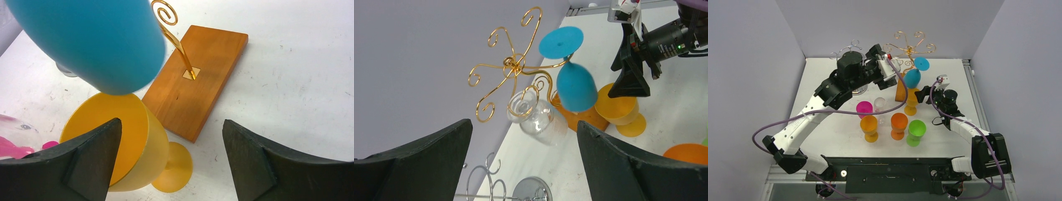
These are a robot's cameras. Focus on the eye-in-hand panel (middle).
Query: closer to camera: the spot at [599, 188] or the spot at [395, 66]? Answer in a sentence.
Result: The spot at [599, 188] is closest.
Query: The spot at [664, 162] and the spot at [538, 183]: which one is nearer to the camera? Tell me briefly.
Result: The spot at [664, 162], it seems.
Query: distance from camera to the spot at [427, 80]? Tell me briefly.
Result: Around 0.507 meters.
